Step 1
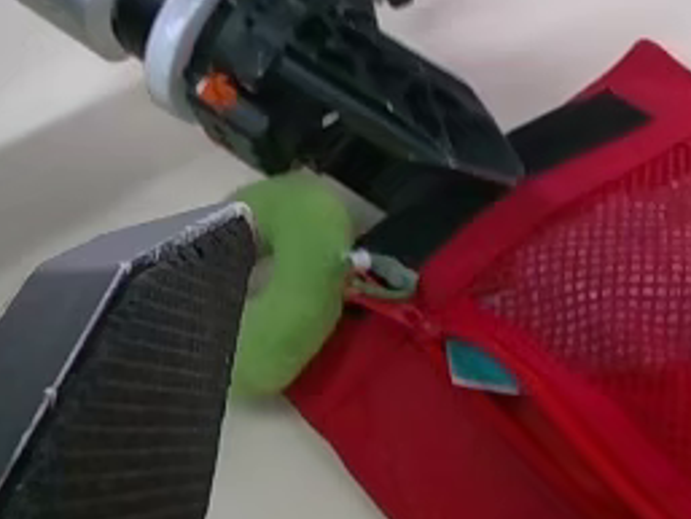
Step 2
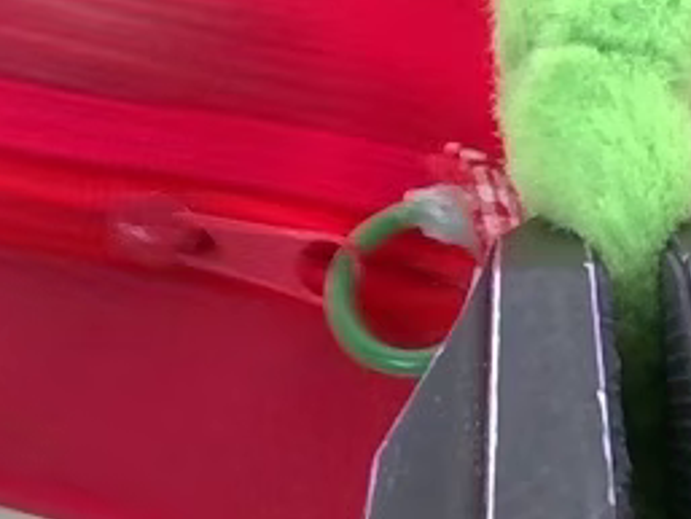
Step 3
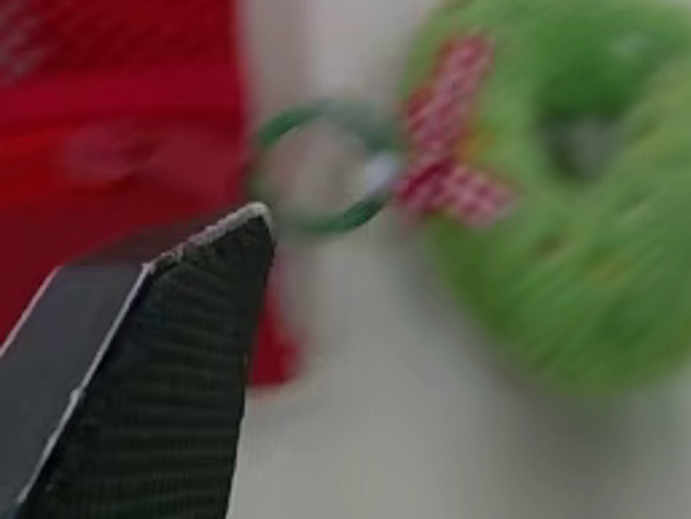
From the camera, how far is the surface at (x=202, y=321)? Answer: 3.4 inches
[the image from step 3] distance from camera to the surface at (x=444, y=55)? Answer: 6.8 inches
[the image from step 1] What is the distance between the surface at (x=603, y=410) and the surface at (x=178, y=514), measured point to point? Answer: 7.9 inches
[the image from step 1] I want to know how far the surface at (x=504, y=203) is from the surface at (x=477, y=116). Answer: 1.2 inches
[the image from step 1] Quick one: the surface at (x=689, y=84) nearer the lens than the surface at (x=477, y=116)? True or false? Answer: false
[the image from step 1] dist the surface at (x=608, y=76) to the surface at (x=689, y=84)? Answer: 1.2 inches
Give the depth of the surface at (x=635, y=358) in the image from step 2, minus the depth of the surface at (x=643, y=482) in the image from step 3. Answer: -2.5 inches
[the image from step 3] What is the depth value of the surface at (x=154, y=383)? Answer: 2.9 inches
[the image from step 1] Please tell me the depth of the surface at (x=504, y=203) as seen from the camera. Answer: 12.7 inches
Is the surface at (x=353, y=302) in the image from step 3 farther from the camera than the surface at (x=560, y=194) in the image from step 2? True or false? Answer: true
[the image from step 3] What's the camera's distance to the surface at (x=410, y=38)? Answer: 7.1 inches
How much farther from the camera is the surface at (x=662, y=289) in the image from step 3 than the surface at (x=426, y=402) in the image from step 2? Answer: 3.0 inches
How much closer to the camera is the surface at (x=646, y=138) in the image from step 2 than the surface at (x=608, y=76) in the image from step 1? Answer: 11.5 inches
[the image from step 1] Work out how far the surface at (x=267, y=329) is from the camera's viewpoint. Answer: 11.7 inches
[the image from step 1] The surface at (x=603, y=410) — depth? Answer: 10.5 inches
